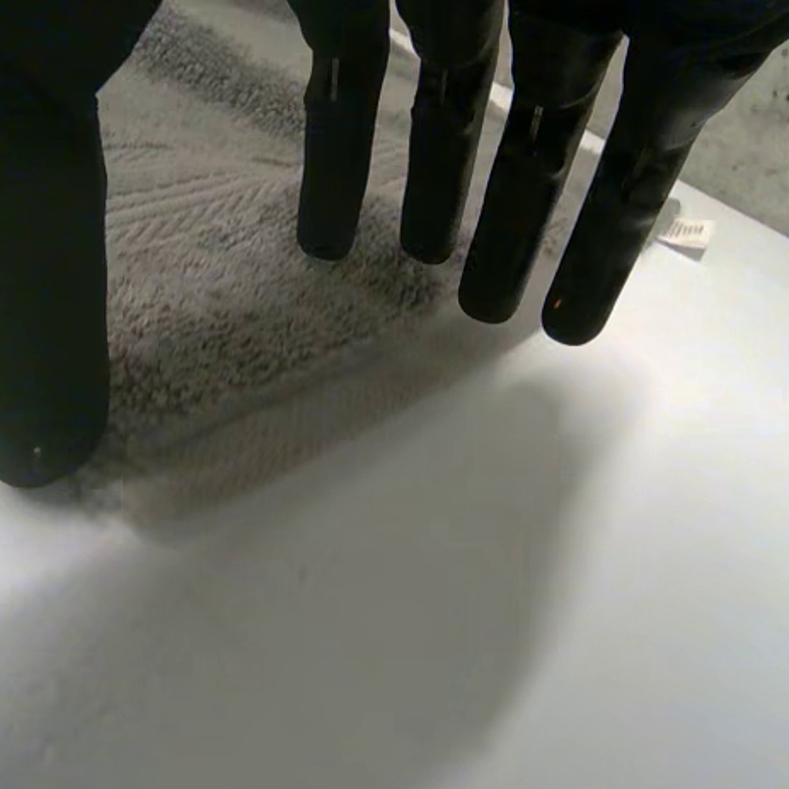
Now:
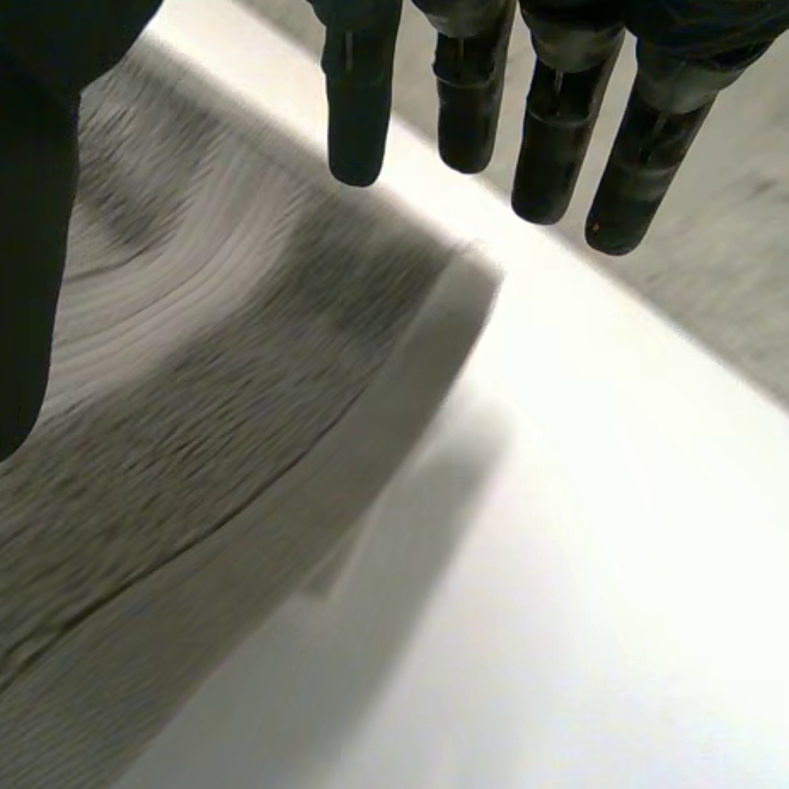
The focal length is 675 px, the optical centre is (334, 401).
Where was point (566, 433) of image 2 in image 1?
out of view
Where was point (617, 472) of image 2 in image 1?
out of view
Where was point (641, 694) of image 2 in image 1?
out of view
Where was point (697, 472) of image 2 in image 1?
out of view
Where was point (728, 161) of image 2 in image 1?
out of view
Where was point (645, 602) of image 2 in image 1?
out of view
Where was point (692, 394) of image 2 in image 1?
out of view
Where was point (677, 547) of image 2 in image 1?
out of view
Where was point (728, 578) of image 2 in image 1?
out of view
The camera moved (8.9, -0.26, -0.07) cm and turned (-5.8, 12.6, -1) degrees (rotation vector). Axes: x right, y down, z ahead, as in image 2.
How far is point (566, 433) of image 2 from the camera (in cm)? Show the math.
Match in image 1: out of view, so can't triangulate
Depth ≈ 40.2 cm
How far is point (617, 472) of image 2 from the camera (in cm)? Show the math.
Match in image 1: out of view, so can't triangulate
Depth ≈ 39.7 cm
